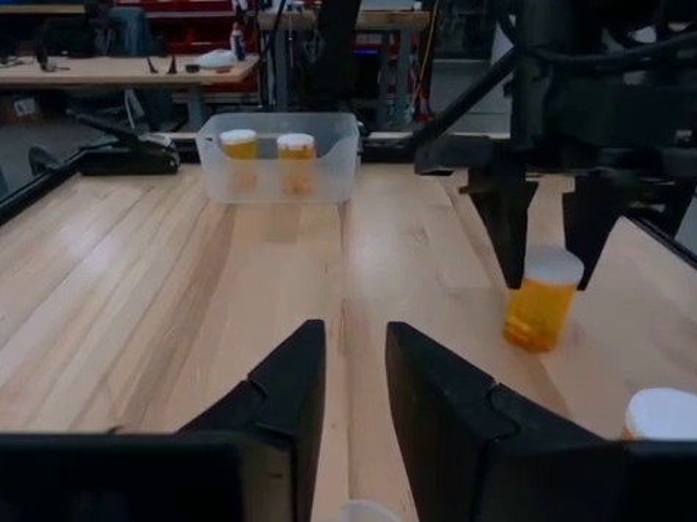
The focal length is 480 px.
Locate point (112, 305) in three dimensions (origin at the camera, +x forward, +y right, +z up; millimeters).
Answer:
(388, -200, -38)

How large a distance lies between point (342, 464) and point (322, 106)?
0.561 metres

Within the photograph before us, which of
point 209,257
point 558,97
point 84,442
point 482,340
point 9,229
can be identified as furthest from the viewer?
point 9,229

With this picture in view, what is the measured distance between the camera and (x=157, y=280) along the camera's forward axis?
0.426 meters

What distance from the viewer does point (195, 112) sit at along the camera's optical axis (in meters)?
2.172

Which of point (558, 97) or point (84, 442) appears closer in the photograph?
point (84, 442)

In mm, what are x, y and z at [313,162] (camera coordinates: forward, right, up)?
(557, -42, 116)

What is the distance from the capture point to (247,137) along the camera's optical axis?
557mm

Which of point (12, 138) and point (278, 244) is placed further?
point (12, 138)

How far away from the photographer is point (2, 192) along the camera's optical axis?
8.297 ft

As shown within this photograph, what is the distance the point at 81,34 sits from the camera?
2796 mm

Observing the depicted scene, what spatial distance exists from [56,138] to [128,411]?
3.723 metres

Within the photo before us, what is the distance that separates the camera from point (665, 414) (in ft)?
0.721

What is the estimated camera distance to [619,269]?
46.9 cm

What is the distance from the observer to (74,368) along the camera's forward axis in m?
0.321

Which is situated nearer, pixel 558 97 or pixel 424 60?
pixel 558 97

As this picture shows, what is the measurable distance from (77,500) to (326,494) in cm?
23.7

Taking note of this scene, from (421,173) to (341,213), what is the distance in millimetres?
246

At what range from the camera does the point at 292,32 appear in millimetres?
2099

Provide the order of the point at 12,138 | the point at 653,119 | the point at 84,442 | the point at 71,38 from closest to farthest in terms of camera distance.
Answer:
the point at 84,442 → the point at 653,119 → the point at 71,38 → the point at 12,138

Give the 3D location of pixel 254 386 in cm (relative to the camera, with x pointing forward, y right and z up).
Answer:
(7.2, -1.5, -1.9)

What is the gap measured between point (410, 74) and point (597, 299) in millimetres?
2260

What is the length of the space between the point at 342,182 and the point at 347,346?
0.914 ft
